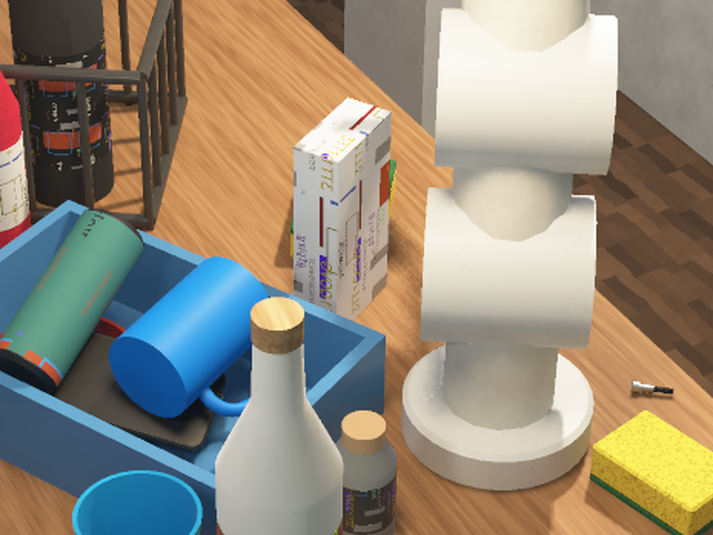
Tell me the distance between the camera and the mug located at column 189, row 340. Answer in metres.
1.44 metres.
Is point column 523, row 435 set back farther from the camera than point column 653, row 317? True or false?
False.
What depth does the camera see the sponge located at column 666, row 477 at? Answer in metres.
1.43 metres.
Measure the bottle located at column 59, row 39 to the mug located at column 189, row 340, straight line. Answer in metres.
0.33 metres.
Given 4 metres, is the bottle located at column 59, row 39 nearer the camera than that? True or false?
True.
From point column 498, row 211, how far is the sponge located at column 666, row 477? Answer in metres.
0.23 metres.
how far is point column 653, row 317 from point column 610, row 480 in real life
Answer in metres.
1.44 metres.
